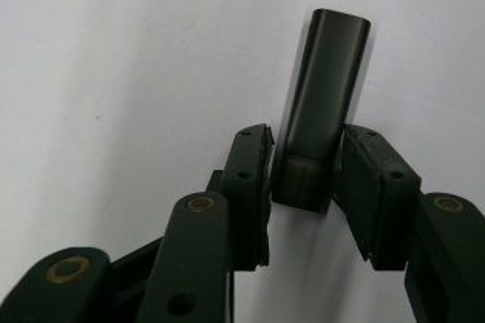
### The black rectangular bar at pixel (339,33), length end to end? A rough figure will do.
The true length of the black rectangular bar at pixel (339,33), not its pixel size, is 0.06 meters.

### Can you tell whether the black rectangular bar at pixel (339,33) is broader than 0.04 meters? (Y/N)
N

